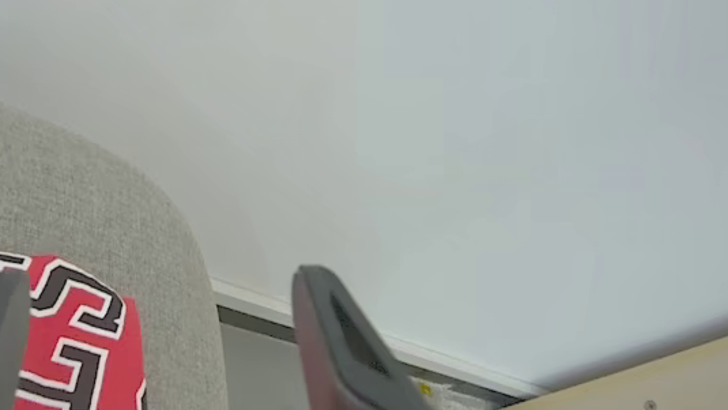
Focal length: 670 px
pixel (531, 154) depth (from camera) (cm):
53
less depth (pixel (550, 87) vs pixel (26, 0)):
pixel (26, 0)
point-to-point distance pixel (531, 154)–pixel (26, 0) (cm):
36
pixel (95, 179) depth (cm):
28
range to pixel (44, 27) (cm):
36
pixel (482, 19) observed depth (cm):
43
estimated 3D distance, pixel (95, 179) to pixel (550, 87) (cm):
31
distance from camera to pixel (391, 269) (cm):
60
